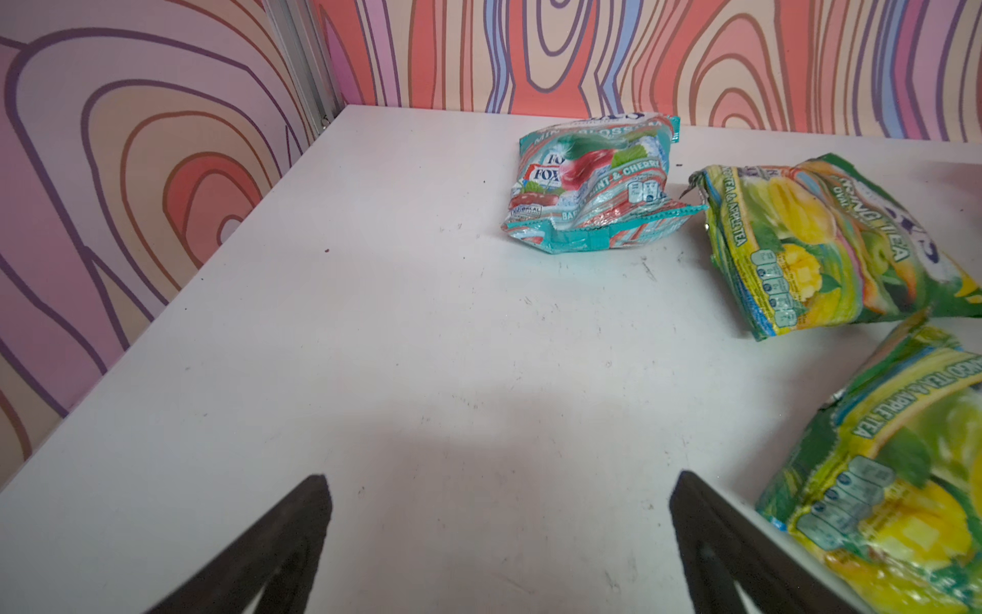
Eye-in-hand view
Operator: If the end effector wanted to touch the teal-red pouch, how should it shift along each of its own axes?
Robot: Shift 0.067 metres right, 0.050 metres up and 0.177 metres forward.
